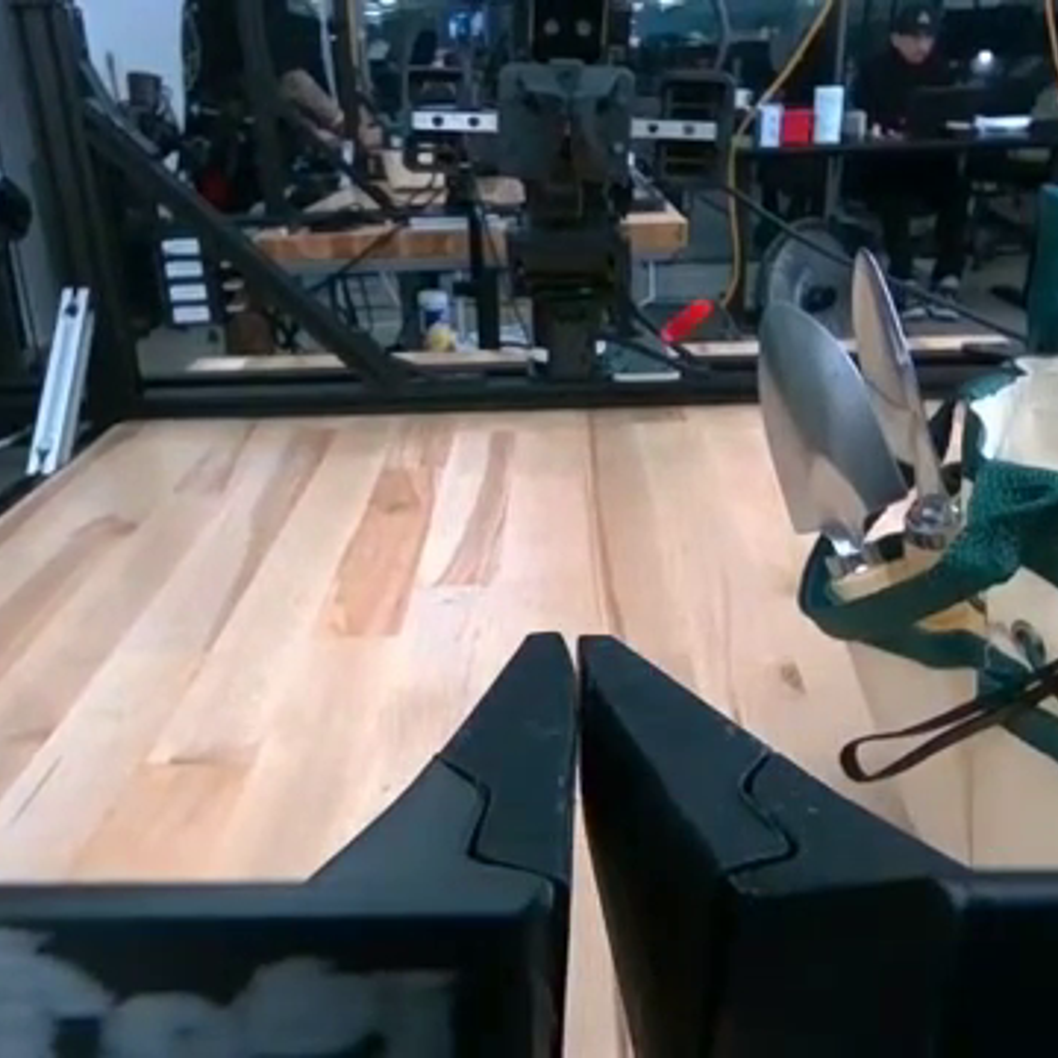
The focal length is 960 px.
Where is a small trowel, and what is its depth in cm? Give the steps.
Pixel: (839, 474)
Edges: (773, 307), (863, 540)
Size in the image = sqrt((863 - 773)^2 + (540 - 307)^2) = 250 px
Actual size ≈ 7.3 cm
Depth = focal length * actual size / size in the image = 960 * 7.3 / 250 = 28.0 cm
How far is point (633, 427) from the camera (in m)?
0.694
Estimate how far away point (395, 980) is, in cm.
3.5
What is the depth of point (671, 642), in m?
0.429
